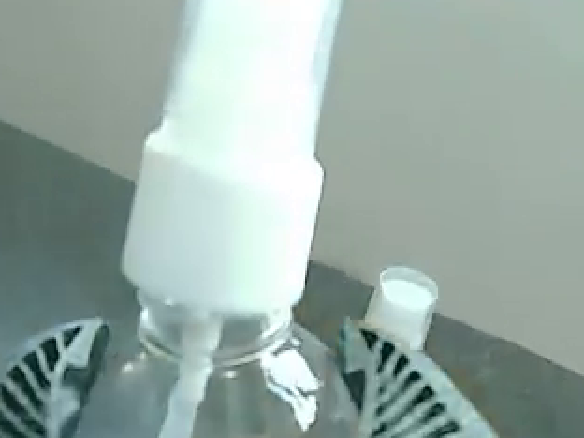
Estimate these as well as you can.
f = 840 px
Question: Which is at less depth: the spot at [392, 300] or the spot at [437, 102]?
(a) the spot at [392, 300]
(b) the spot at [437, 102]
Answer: a

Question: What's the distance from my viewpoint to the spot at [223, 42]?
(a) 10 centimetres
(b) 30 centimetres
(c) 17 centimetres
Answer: a

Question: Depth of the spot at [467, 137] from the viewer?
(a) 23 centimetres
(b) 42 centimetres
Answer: b

